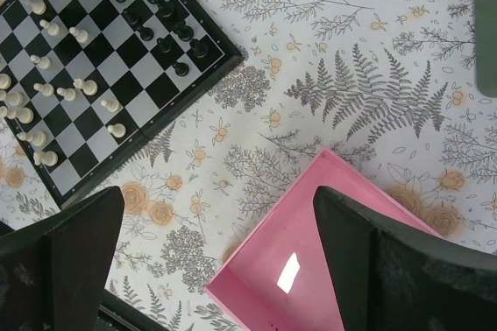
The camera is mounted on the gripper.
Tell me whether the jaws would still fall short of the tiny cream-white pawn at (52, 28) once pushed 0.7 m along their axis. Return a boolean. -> False
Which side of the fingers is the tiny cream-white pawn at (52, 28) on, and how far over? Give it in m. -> Left by 0.207 m
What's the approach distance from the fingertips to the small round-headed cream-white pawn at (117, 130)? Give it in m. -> 0.192 m
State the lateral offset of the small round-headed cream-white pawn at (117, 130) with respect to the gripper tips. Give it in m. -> Left by 0.115 m
